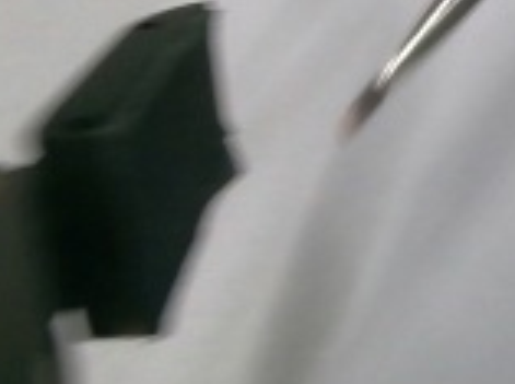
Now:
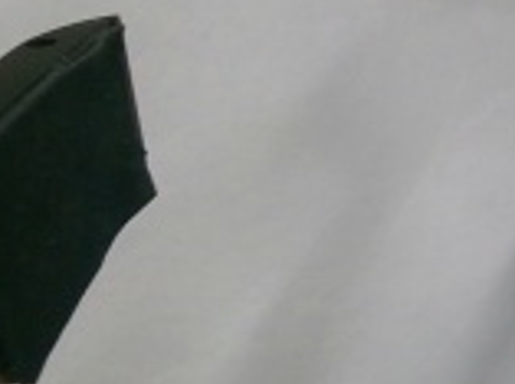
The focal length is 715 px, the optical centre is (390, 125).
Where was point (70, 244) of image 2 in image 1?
on the gripper
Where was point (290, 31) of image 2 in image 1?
out of view
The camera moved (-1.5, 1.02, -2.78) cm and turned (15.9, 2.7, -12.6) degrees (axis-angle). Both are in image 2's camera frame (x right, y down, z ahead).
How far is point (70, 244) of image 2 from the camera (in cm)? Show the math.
Same point in image 1: it moves with the camera, so can't triangulate
Depth ≈ 8.5 cm
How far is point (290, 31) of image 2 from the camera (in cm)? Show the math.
Same point in image 1: out of view, so can't triangulate
Depth ≈ 21.3 cm
